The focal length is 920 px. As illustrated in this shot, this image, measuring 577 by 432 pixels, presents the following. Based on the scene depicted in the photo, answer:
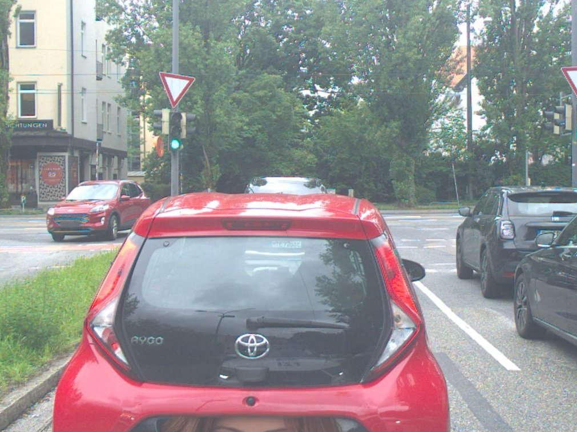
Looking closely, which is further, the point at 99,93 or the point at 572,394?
the point at 99,93

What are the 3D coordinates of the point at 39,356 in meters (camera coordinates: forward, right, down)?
(7.31, -1.94, 1.04)

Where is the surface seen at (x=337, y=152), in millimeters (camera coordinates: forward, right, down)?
(59645, 3195, -3933)

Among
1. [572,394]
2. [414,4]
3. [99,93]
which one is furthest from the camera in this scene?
[99,93]

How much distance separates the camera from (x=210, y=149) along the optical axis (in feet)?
175

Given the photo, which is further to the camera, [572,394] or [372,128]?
[372,128]

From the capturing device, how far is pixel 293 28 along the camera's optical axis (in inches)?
3068

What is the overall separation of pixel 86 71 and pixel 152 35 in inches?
551

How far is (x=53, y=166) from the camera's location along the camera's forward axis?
5951 cm

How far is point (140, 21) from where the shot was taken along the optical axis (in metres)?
55.8

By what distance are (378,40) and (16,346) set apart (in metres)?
43.1

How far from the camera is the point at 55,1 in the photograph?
5922 centimetres

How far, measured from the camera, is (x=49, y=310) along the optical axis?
811cm

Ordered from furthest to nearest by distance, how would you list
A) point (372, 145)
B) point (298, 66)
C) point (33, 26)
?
point (298, 66)
point (33, 26)
point (372, 145)

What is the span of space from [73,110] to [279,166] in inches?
549

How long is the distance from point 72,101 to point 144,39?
6.22 meters

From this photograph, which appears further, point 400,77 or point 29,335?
point 400,77

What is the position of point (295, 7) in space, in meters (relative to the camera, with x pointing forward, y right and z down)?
(68.77, 0.54, -14.97)

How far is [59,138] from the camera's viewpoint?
2317 inches

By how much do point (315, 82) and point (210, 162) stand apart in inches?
1071

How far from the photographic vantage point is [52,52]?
195 feet

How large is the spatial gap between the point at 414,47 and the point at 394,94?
2768 millimetres

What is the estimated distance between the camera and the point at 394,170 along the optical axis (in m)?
52.9
